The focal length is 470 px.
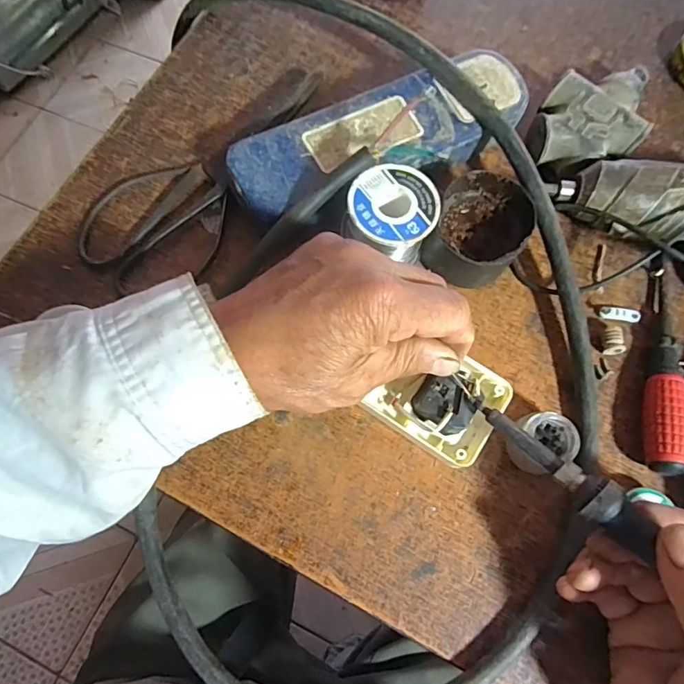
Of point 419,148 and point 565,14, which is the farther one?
point 565,14

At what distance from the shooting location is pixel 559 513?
0.271m

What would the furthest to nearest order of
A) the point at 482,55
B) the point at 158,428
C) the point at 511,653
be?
the point at 482,55
the point at 511,653
the point at 158,428

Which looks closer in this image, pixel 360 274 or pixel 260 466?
pixel 360 274

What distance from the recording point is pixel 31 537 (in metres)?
0.216

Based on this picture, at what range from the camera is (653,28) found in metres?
0.422

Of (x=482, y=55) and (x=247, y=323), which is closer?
(x=247, y=323)

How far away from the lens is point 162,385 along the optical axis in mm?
198

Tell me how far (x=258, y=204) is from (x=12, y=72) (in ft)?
4.712

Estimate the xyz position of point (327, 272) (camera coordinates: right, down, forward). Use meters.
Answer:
(-0.008, -0.030, 0.216)

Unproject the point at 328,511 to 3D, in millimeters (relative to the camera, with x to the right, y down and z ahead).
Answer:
(-9, 99, 261)

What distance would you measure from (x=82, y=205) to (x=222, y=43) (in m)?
0.167

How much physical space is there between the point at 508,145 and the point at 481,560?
0.252m

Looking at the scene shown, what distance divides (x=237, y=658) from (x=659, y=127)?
58.6cm

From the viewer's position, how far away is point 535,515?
27.1 centimetres

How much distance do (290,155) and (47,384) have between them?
7.78 inches

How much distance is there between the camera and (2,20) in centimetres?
131.0

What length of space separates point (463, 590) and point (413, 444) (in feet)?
0.280

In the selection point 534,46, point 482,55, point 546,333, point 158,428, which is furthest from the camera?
point 534,46

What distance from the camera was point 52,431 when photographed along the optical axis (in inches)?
7.40

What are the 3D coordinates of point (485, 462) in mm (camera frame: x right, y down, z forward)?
(84, 74, 280)

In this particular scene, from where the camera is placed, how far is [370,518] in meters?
0.262

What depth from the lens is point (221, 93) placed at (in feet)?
1.175
